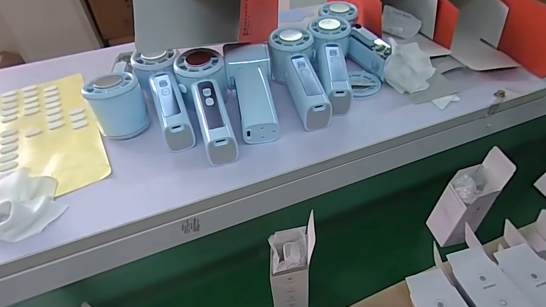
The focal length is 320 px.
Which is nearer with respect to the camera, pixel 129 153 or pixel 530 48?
pixel 129 153

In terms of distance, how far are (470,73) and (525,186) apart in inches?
25.18

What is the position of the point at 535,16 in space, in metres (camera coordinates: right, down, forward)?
(0.323, -0.168, 0.393)

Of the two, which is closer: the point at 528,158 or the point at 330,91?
the point at 330,91

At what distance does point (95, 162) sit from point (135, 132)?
2.16 inches

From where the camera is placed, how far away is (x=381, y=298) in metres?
0.630

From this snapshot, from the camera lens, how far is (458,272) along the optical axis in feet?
1.652

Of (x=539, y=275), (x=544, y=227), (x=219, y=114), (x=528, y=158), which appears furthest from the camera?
(x=528, y=158)

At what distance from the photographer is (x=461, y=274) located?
0.501 metres

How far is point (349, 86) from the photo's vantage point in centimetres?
36.6

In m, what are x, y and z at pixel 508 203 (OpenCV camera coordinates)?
(0.667, 0.143, 0.907)

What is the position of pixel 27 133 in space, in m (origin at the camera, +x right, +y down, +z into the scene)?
(-0.296, -0.024, 0.387)

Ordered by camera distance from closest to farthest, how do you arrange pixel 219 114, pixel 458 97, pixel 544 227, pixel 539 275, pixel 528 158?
pixel 219 114, pixel 458 97, pixel 539 275, pixel 544 227, pixel 528 158

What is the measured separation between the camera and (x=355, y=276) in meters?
0.877

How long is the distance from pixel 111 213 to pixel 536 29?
1.741ft

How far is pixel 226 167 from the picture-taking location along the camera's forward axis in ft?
1.124

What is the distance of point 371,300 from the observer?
0.636 metres

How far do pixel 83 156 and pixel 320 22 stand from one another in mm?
334

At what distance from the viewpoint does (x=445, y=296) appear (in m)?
0.470

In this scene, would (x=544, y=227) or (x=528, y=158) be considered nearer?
(x=544, y=227)

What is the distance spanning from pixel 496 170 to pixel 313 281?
52.4cm

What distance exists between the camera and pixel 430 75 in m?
0.418

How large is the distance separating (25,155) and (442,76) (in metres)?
0.515
